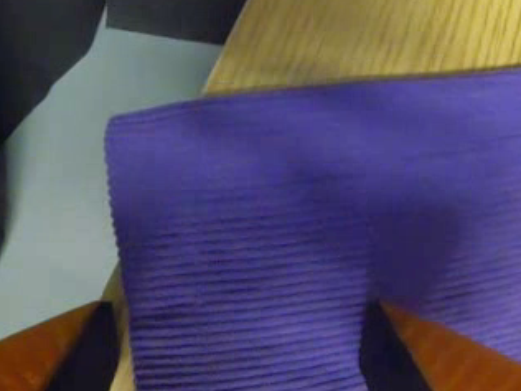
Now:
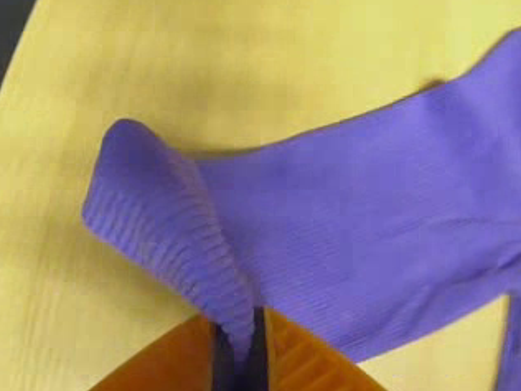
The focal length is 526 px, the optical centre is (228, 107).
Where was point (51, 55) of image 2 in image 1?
out of view
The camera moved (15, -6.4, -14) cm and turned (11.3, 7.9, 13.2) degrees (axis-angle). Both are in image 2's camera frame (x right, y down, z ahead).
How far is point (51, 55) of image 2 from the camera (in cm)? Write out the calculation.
Match in image 1: out of view, so can't triangulate
Depth ≈ 34.8 cm
